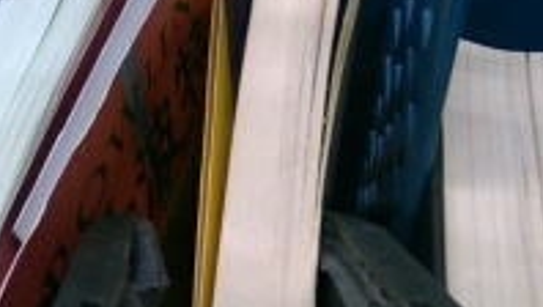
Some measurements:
Q1. Answer this for the image: the spot at (39, 165) closer to the camera than the spot at (495, 198)?
A: No
B: Yes
A1. B

Q2. So how far away from us is the spot at (514, 6) in this picture?
A: 145.9 cm
B: 39.6 cm
C: 76.0 cm
D: 20.6 cm
A2. D

Q3. camera to the spot at (1, 226) distance pls
A: 7.6 cm
B: 4.2 cm
C: 13.8 cm
A3. A

Q4. How much farther from the viewer is the spot at (374, 91) than the spot at (67, 105)?
A: 132.5 cm
B: 29.2 cm
C: 13.7 cm
D: 62.2 cm
A4. C

Q5. Range to the spot at (97, 80)?
A: 9.6 cm
B: 5.3 cm
A5. A

Q6. How far is the spot at (495, 198) located from the spot at (1, 226)?
A: 9.0 cm
B: 13.7 cm
A6. A

Q7. Distance between the spot at (97, 80) and the spot at (39, 165) please
A7. 1.9 cm

